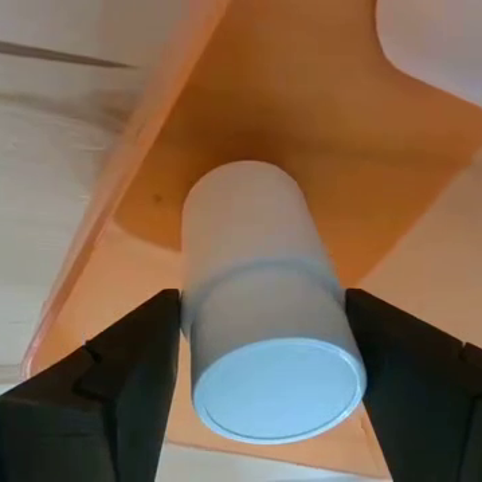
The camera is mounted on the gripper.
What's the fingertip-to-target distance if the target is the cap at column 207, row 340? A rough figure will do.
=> 3 centimetres.
